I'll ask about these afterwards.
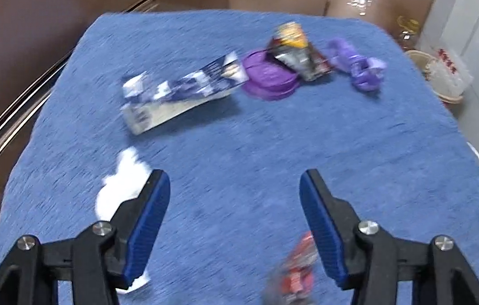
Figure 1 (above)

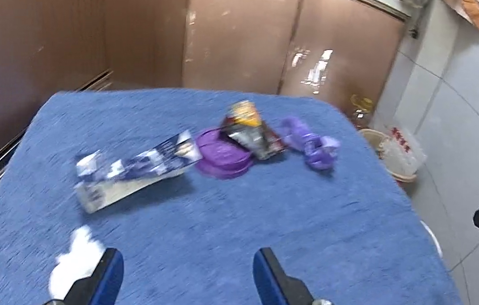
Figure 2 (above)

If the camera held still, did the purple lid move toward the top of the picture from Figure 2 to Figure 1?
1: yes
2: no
1
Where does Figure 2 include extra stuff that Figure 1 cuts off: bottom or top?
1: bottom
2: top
2
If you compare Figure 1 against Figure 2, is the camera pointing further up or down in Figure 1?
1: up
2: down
2
